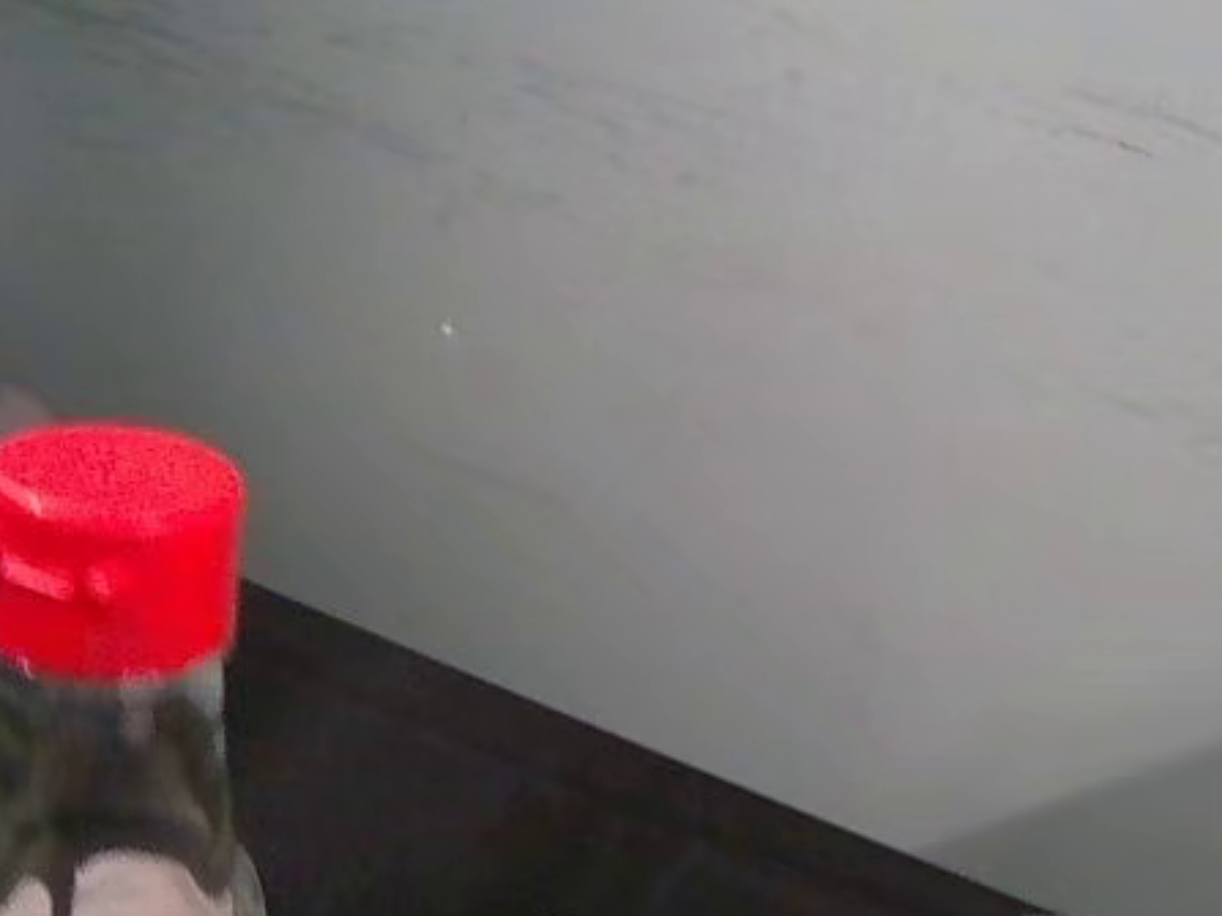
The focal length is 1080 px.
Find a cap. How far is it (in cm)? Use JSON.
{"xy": [107, 531], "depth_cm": 12.1}
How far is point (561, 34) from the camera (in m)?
0.615
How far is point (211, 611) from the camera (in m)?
0.134
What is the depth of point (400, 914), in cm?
30.3
